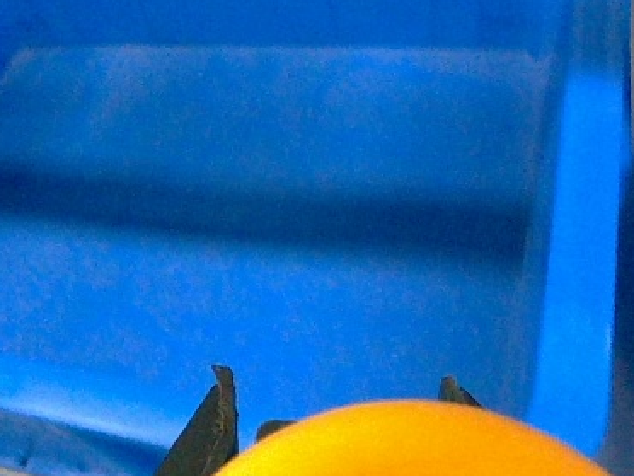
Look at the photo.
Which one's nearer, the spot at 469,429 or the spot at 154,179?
The spot at 469,429

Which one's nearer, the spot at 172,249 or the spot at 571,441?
The spot at 571,441

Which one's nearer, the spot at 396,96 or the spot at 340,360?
The spot at 340,360

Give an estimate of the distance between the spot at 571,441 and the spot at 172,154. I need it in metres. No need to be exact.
0.34 meters

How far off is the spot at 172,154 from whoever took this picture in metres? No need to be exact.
0.44 meters

